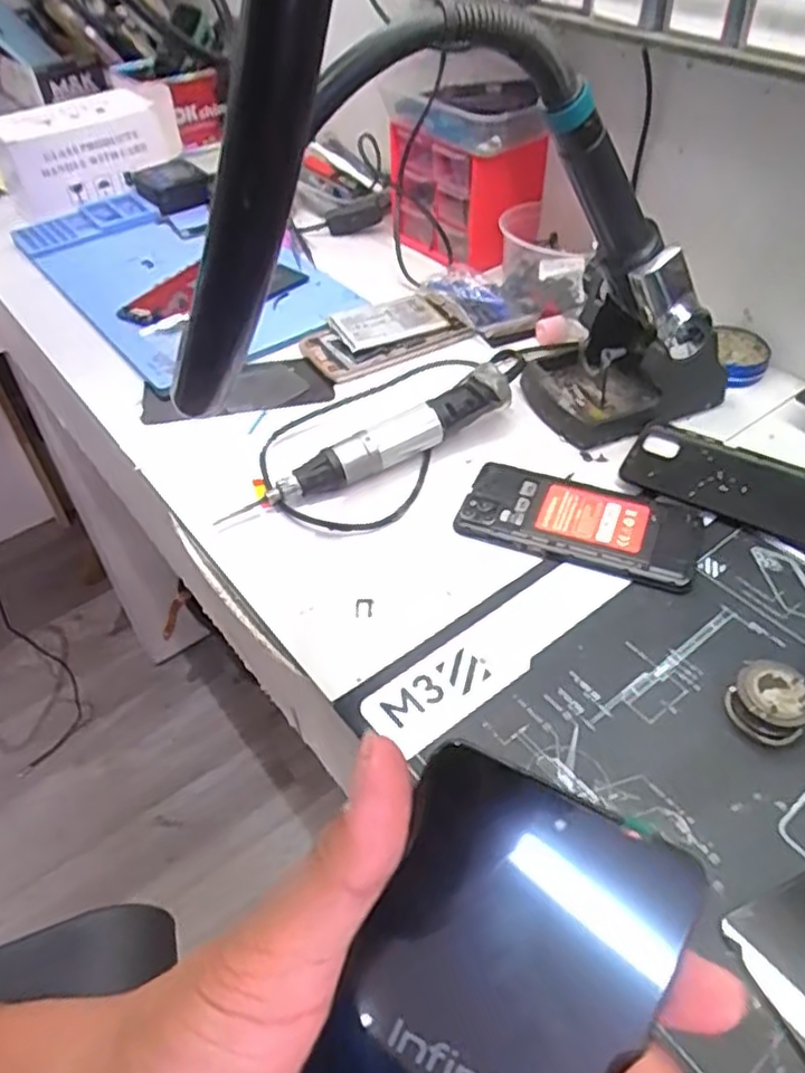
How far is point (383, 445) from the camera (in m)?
0.522
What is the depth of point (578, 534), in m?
0.497
